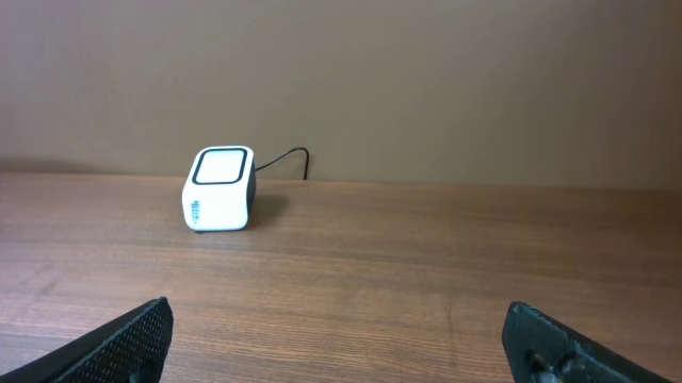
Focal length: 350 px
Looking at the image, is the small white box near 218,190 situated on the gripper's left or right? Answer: left
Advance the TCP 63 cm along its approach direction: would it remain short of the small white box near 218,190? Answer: no
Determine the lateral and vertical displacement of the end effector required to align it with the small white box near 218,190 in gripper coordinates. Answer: 16.5 cm to the left; 12.6 cm down
